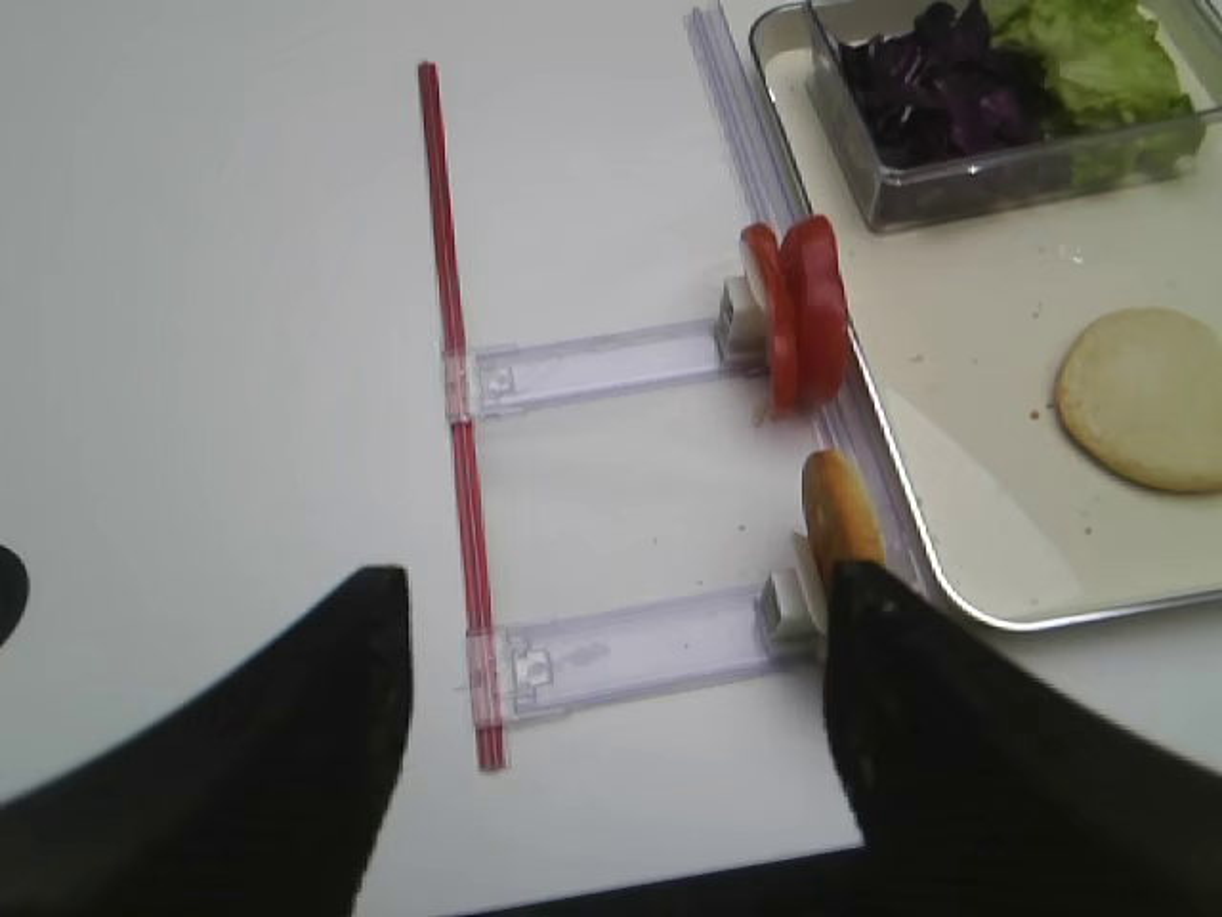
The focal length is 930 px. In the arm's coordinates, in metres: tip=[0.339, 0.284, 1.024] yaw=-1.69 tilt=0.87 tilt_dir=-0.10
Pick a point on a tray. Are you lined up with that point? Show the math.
Tray: at (969, 306)
Going straight down, the gripper lands at: (624, 825)
Offset right in the image ≈ 0.169 m
Offset up in the image ≈ 0.227 m
Image right, in the arm's axes = (cos(yaw), sin(yaw)) = (cos(-1.69), sin(-1.69)) = (-0.119, -0.993)
Image up, in the arm's axes = (-sin(yaw), cos(yaw)) = (0.993, -0.119)
Move = offset right × image right + offset up × image up = 0.169 × (-0.119, -0.993) + 0.227 × (0.993, -0.119) = (0.205, -0.195) m
Goal = tip + move = (0.339, 0.284) + (0.205, -0.195) = (0.544, 0.089) m
Distance to move = √(0.205² + (-0.195)²) = 0.283 m
Lined up (within 0.02 m)? 0.283 ≥ 0.02, so no
